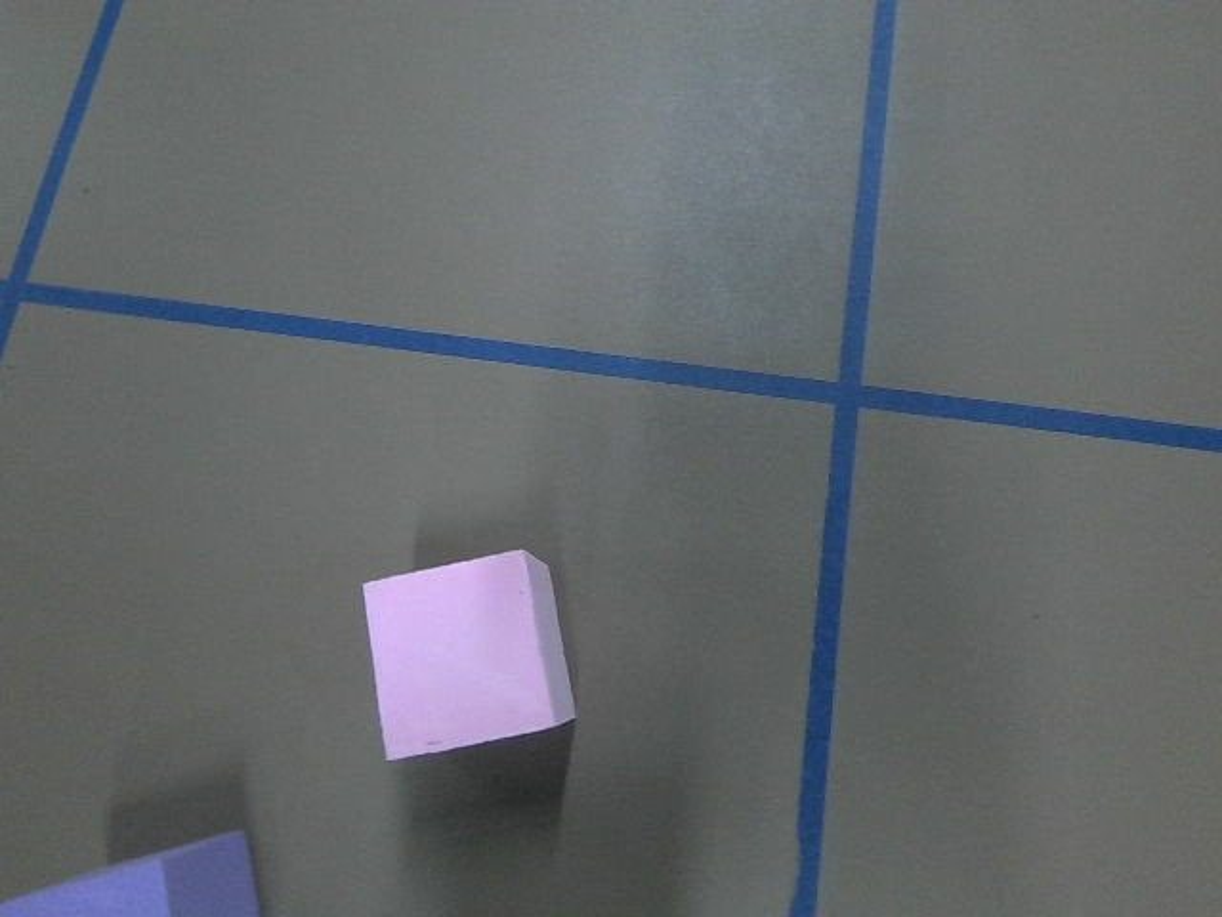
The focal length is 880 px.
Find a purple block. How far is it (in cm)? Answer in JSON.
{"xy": [197, 879], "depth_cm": 32.2}
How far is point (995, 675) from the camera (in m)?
0.35
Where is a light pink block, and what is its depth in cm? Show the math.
Pixel: (464, 635)
Opposite edges: (448, 566), (483, 742)
Size in pixels = √((483 − 448)² + (742 − 566)²) = 179 px
Physical size ≈ 6.2 cm
Distance = focal length × physical size / size in pixels = 880 × 6.2 / 179 = 30.5 cm
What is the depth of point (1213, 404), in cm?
37.1
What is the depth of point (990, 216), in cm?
39.8
